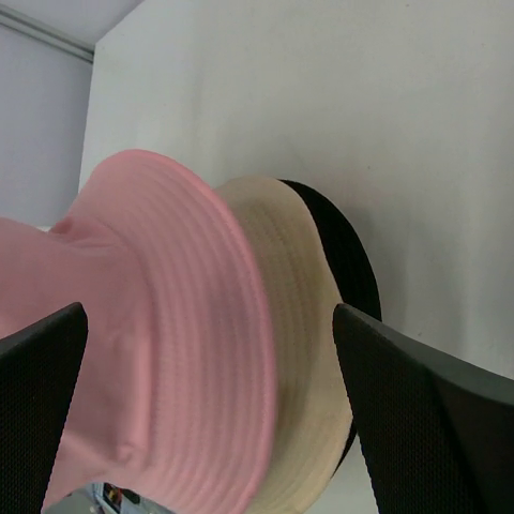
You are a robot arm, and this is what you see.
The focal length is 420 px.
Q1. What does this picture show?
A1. A gripper's two dark fingers are spread apart over a row of overlapping bucket hats, with a pink one in front of a beige one and a black one, against a plain whitish surface.

Q2. How far forward of the tool tip is the black hat at (349,257), along the tool axis? Roughly is fine.
A2. Approximately 101mm

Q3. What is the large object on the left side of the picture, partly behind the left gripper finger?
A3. A pink bucket hat

Q4. Left/right offset of the black hat at (349,257) with respect to the end effector? Roughly is fine.
A4. 100mm to the right

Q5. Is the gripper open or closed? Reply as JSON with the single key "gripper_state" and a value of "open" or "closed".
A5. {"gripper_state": "open"}

